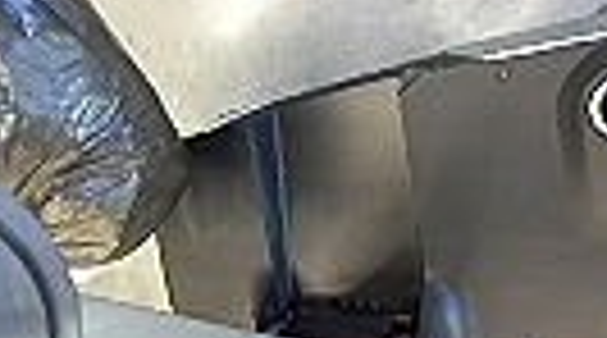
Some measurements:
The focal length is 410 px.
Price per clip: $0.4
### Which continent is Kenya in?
Africa

### I need the actual distance from the trash bag @ [61, 116] to the spot at [440, 235], not the on-screen one. Report lengths in cm.
33.8

### What is the distance between the camera and the trash bag @ [61, 116], in cm?
34.5

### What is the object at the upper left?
Bag

### Measure the spot at [70, 61] to the spot at [390, 125], straight line. Report lengths in cm.
29.9

### Need depth of the spot at [79, 116] from the camera. Report lengths in cm.
35.2

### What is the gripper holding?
The gripper isn't clearly seen holding anything.

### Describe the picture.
A blurry close-up shows shiny crinkled plastic on the left, a pale surface across the top, and brownish-grey surfaces with a narrow blue strip below.

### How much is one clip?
$0.4

